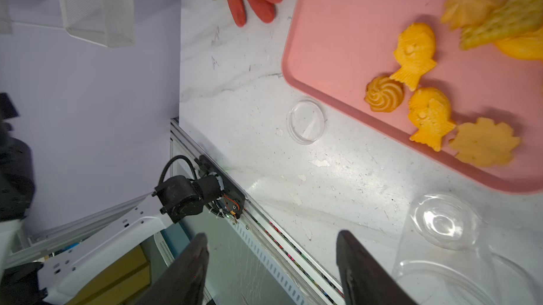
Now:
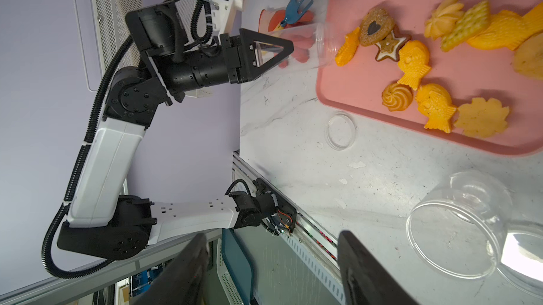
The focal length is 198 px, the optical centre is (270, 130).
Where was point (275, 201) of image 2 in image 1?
[220, 185]
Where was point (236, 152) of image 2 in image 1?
[175, 119]
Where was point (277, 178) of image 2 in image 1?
[224, 160]
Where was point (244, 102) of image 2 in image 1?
[185, 59]
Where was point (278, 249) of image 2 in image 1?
[222, 231]
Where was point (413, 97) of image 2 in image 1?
[404, 98]
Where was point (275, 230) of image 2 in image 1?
[220, 212]
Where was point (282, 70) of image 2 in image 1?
[237, 27]
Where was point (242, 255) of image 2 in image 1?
[181, 230]
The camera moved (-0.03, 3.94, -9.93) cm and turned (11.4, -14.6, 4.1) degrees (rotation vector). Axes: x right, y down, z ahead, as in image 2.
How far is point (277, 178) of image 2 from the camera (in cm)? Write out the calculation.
Same point in image 1: (224, 160)
Lens distortion: small
Without the rotation = (224, 160) rotated by (-11.4, 14.6, -4.1) degrees = (278, 203)
Shift in y = 203 - 178 = 25 px
Pixels from centre = 203 - 130 = 73 px
Depth = (focal length * move down - pixels from centre * move ahead) / shift = (198 * 3.94 - 73 * (-9.93)) / 25 = (780.12 - (-724.89)) / 25 = 1505.01 / 25 = 60.2 cm
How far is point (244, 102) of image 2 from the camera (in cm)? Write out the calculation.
Same point in image 1: (185, 59)
Lens distortion: small
Without the rotation = (185, 59) rotated by (-11.4, 14.6, -4.1) degrees = (240, 108)
Shift in y = 108 - 102 = 6 px, too small to triangulate
Depth by eye ~ 73.6 cm
